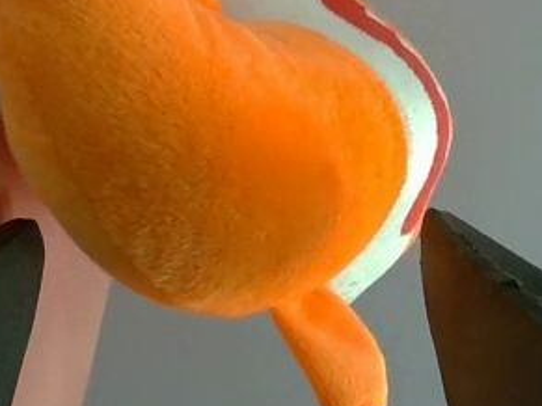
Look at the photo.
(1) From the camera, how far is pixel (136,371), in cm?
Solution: 52.3
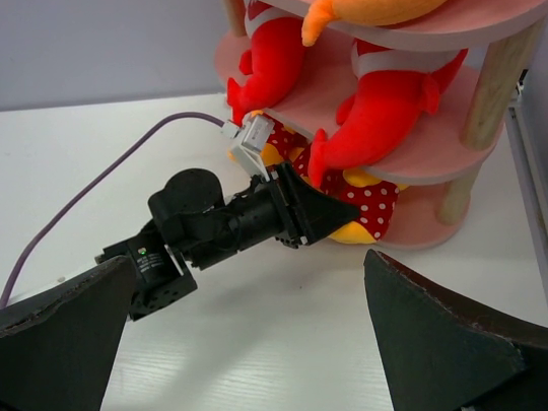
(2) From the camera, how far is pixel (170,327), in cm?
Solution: 57.4
